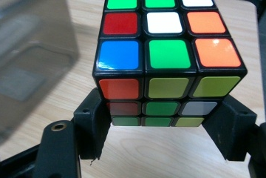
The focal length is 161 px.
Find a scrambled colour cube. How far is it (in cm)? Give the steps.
Location: (166, 59)
Edges: (94, 63), (243, 63)
Size in the image = 243 - 94 = 149 px
True size ≈ 5.6 cm
Depth = focal length · true size / size in the image = 161 · 5.6 / 149 = 6.1 cm
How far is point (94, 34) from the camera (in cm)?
34.0
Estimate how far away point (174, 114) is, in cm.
8.7
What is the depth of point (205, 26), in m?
0.070
